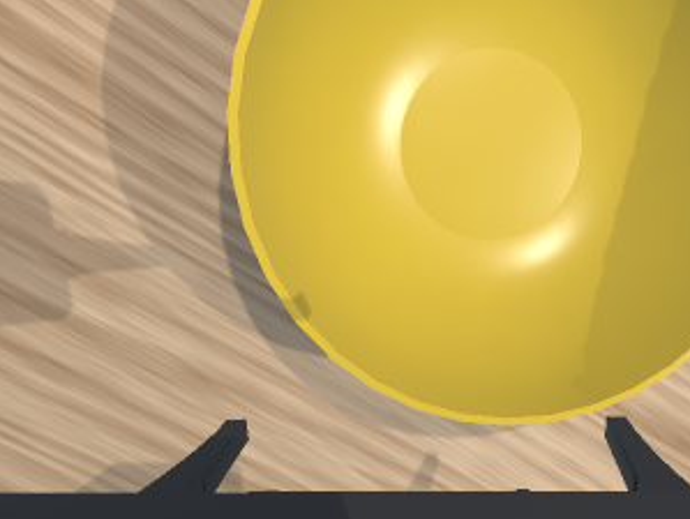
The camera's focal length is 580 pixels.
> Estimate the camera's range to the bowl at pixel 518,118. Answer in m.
0.241 m
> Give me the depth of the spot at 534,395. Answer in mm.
212 mm
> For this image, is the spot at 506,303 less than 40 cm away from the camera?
Yes
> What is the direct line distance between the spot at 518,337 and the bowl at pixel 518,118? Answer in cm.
9.4 cm
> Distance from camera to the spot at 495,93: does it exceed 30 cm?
No
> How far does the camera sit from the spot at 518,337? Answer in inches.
9.2 in
